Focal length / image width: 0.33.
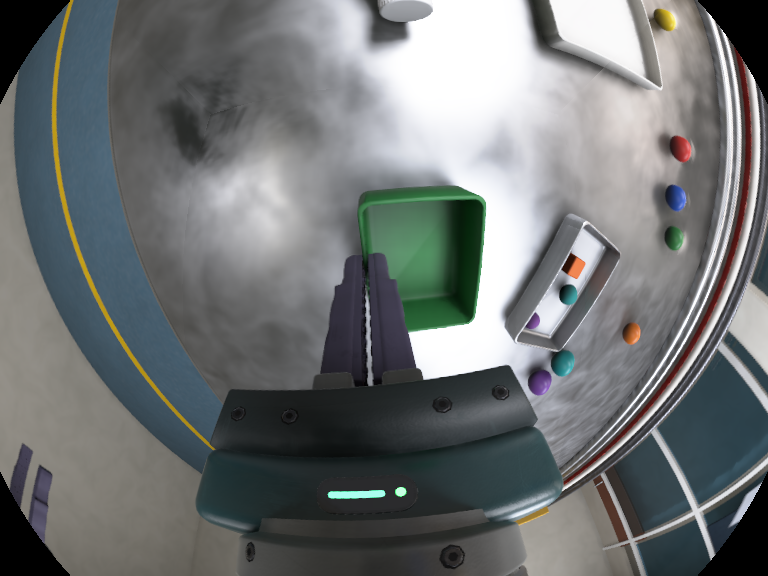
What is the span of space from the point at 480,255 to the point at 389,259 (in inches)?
2.88

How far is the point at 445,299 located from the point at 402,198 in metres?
0.11

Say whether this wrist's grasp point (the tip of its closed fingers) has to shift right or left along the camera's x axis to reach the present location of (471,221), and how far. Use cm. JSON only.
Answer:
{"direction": "right", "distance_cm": 7.2}

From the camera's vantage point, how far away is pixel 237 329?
231mm

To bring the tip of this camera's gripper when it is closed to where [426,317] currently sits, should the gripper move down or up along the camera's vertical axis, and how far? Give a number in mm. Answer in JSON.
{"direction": "down", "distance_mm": 38}

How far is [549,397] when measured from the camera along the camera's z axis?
359mm

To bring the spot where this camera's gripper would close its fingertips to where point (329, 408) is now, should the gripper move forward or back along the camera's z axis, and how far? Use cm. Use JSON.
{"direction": "back", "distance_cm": 11.1}

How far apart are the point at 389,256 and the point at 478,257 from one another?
0.232 feet

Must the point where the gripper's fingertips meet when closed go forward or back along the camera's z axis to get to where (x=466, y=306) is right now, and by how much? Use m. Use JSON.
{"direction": "forward", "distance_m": 0.033}

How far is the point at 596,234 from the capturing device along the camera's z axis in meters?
0.19

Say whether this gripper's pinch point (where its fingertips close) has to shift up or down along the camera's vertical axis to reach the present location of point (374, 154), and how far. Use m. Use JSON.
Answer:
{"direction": "up", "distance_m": 0.080}

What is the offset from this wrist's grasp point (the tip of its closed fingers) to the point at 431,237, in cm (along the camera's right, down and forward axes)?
(4.9, -2.5, 3.0)

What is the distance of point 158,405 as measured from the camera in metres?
1.76

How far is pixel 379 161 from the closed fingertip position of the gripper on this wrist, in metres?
0.08

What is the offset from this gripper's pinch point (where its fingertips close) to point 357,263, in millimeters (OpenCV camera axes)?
(-4, 0, -16)

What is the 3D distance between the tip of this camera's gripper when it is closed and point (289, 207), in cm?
7.7

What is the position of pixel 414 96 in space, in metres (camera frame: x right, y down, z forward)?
(0.021, -0.135, 0.145)

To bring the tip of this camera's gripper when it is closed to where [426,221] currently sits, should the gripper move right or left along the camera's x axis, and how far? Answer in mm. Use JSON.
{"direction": "right", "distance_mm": 44}

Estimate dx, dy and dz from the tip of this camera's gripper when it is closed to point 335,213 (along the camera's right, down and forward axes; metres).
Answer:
(-0.025, -0.041, 0.018)

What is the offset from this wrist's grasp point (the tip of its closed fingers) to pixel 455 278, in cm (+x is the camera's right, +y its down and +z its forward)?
(7.3, 0.6, 4.9)
